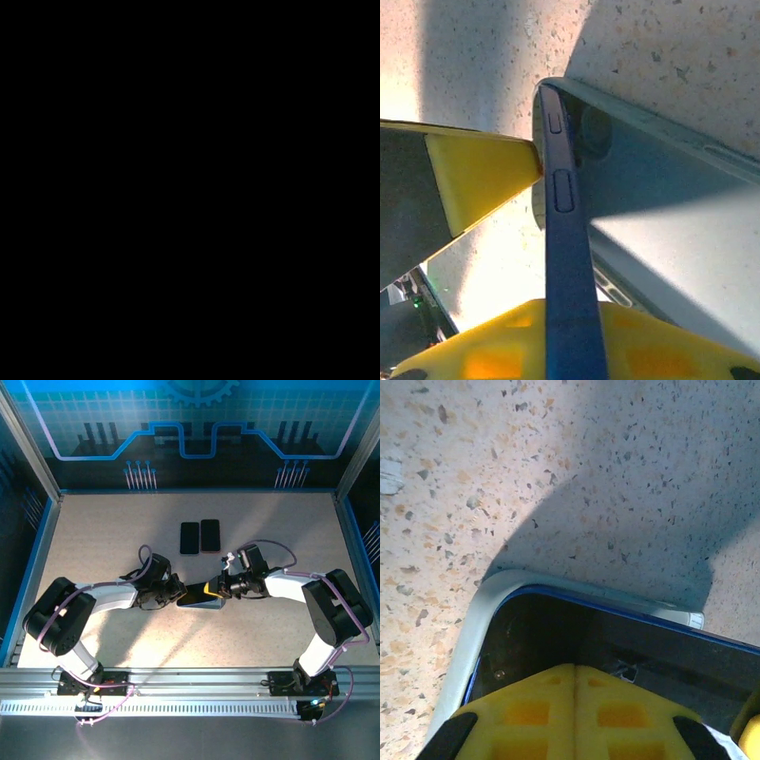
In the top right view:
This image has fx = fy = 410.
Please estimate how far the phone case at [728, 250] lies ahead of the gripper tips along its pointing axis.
2.5 centimeters
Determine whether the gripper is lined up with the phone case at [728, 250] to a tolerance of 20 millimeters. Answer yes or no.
no
